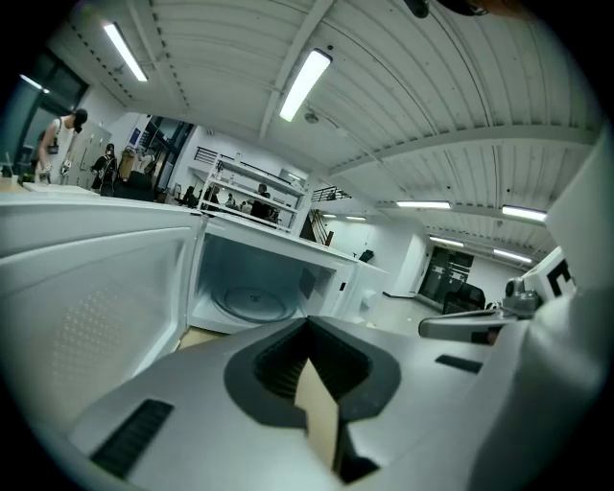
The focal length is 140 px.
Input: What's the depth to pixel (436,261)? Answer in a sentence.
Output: The distance between the lens and pixel (436,261) is 14.3 feet.
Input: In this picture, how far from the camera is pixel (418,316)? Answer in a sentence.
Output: The distance from the camera to pixel (418,316) is 9.7 feet.
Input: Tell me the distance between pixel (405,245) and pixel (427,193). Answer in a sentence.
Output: The direct distance between pixel (405,245) and pixel (427,193) works out to 6.4 feet.
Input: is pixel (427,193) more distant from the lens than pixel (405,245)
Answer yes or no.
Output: No.
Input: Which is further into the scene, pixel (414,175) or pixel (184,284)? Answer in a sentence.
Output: Seen from the camera, of pixel (414,175) and pixel (184,284) the further one is pixel (414,175).
